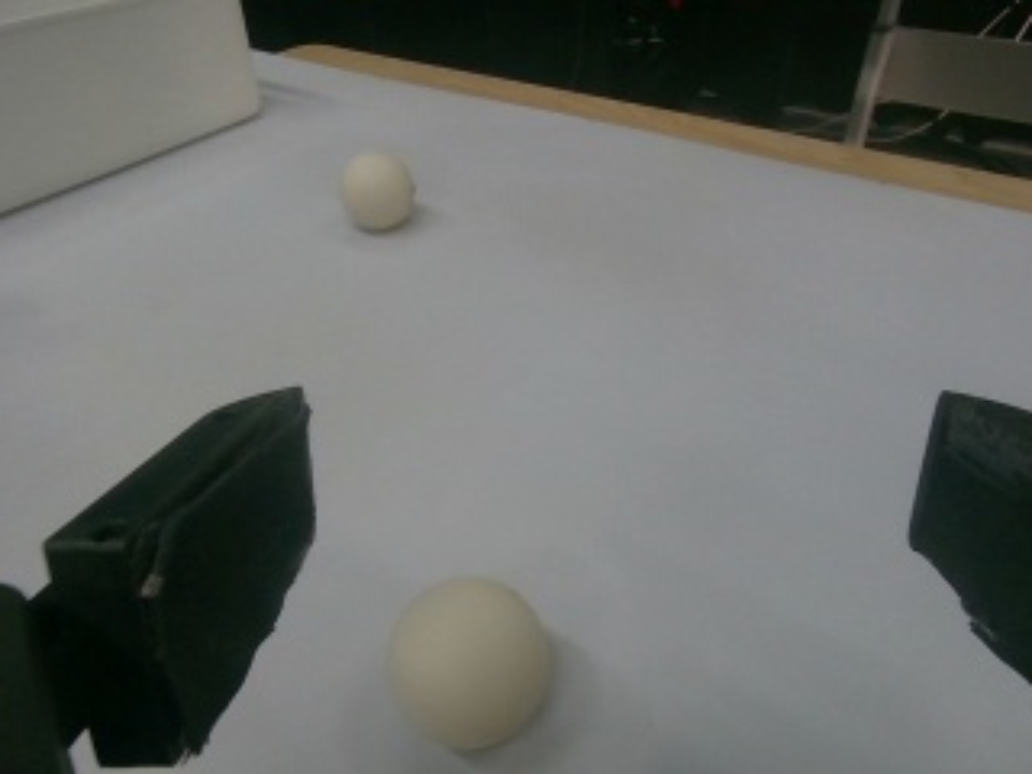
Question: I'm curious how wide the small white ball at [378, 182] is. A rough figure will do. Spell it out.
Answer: Four centimetres

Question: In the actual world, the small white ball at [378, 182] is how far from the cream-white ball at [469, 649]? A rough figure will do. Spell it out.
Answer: Twenty-seven centimetres

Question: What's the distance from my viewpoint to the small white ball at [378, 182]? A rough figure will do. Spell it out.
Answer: Thirty-six centimetres

